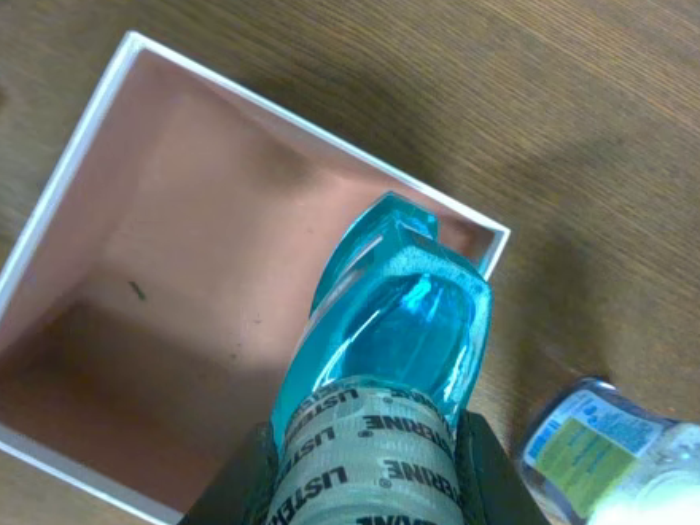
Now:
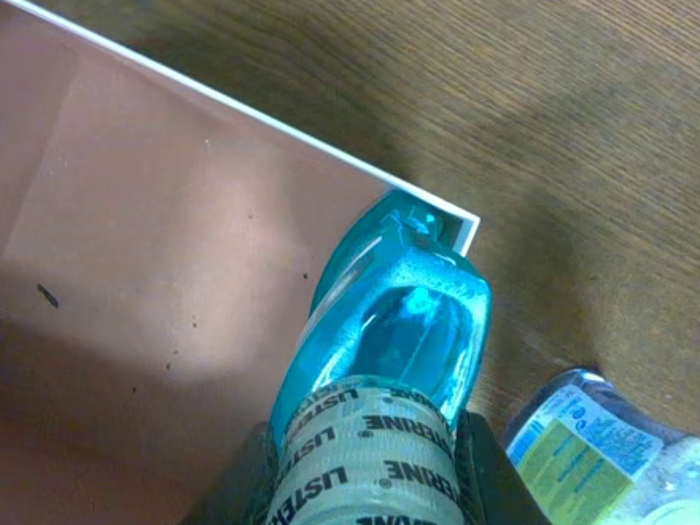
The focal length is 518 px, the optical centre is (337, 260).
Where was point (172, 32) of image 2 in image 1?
[258, 79]
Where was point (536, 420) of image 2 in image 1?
[554, 419]
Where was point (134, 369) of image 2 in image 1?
[205, 358]
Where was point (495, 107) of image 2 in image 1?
[521, 150]
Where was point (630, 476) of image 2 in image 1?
[634, 454]
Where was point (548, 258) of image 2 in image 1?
[564, 279]
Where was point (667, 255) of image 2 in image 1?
[669, 282]
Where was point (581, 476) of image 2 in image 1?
[592, 459]
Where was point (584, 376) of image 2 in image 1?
[596, 383]
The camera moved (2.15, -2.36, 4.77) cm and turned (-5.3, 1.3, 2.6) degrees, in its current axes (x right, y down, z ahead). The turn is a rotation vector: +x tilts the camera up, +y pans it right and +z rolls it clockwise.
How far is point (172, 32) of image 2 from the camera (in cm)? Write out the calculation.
In image 1: (258, 79)
Lens distortion: small
With the camera's turn undone = (258, 79) rotated by (5.3, -1.3, -2.6) degrees = (233, 27)
Parallax in x = 233 - 172 = 61 px
Pixels from centre = 233 - 337 = -104 px
Depth = (focal length · move right - pixels from centre · move ahead) / parallax = (518 · 2.15 - (-104) · 4.77) / 61 = (1113.7 - (-496.08)) / 61 = 1609.78 / 61 = 26.4 cm
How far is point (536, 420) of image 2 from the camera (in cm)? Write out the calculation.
In image 1: (554, 419)
Lens distortion: small
With the camera's turn undone = (554, 419) rotated by (5.3, -1.3, -2.6) degrees = (541, 357)
Parallax in y = 357 - 420 = -63 px
Pixels from centre = 357 - 260 = 97 px
Depth = (focal length · move down - pixels from centre · move ahead) / parallax = (518 · (-2.36) - 97 · 4.77) / (-63) = (-1222.48 - 462.69) / (-63) = -1685.17 / (-63) = 26.7 cm
